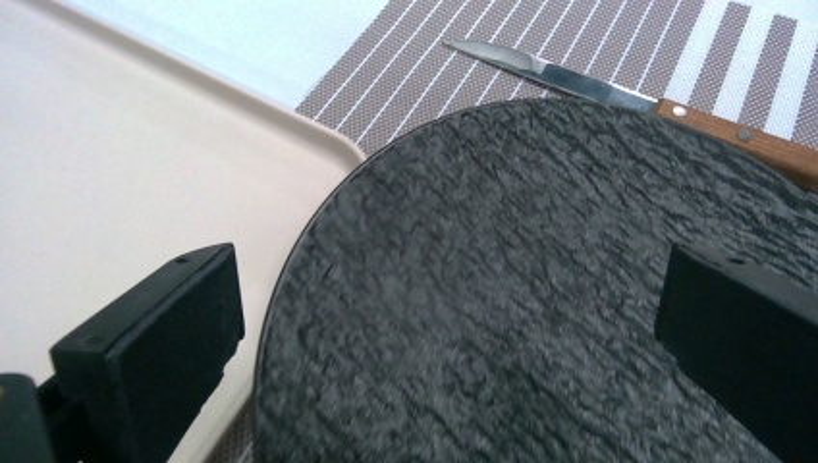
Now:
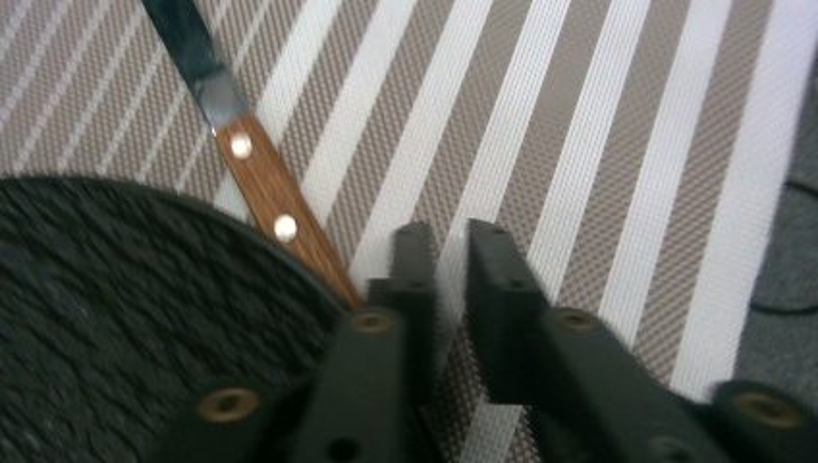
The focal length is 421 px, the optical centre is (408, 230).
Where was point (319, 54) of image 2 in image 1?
[696, 79]
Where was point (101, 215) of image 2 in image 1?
[622, 127]
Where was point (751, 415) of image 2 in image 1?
on the gripper
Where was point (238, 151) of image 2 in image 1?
[678, 113]
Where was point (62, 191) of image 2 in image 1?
[600, 110]
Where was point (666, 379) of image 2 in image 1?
out of view
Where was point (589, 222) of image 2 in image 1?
out of view
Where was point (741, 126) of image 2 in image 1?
out of view
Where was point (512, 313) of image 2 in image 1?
on the gripper
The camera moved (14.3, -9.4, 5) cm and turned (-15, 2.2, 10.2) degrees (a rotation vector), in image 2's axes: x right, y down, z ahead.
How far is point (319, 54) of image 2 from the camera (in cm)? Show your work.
Match in image 1: (696, 79)
Lens distortion: small
Corrected for the turn = (696, 79) rotated by (15, -2.2, -10.2) degrees = (671, -113)
Shift in x = 671 - 319 = 352 px
Pixels from centre = 671 - 408 = 263 px
Depth = (focal length * move right - pixels from centre * move ahead) / shift = (421 * 14.3 - 263 * 5) / 352 = (6020.3 - 1315) / 352 = 4705.3 / 352 = 13.4 cm
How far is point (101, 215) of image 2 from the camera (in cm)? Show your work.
Match in image 1: (622, 127)
Lens distortion: small
Corrected for the turn = (622, 127) rotated by (15, -2.2, -10.2) degrees = (592, -38)
Shift in x = 592 - 101 = 491 px
Pixels from centre = 592 - 408 = 184 px
Depth = (focal length * move right - pixels from centre * move ahead) / shift = (421 * 14.3 - 184 * 5) / 491 = (6020.3 - 920) / 491 = 5100.3 / 491 = 10.4 cm
